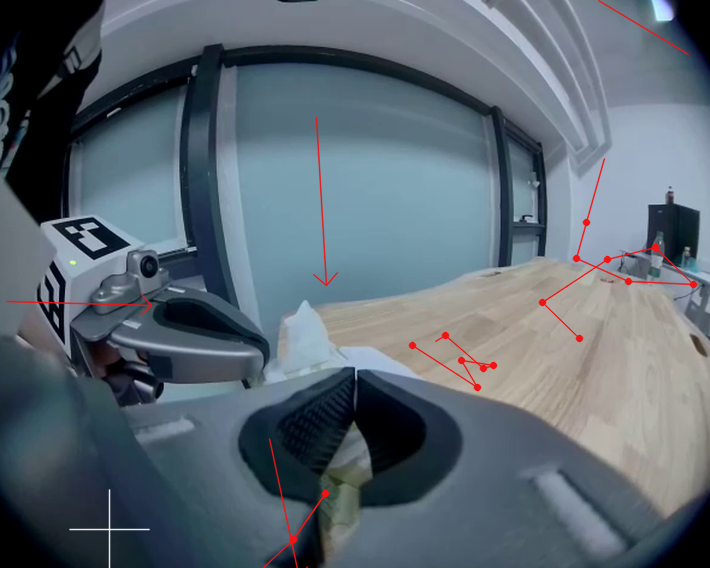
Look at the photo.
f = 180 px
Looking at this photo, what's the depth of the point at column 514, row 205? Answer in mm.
1130 millimetres.
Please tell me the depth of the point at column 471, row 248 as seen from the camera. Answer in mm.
1037 millimetres.
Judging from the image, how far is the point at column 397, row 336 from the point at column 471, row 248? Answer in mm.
1045 millimetres.
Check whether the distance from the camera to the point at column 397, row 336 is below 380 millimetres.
Yes.
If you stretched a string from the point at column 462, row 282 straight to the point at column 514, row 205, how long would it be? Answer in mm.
1301 millimetres.
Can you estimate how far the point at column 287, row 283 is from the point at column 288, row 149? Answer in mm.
538 millimetres.
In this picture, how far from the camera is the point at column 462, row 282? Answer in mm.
523 millimetres.
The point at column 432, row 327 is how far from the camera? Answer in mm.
307 millimetres.
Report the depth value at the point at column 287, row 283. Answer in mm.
725 millimetres.
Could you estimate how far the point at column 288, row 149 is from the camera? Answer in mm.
583 millimetres.
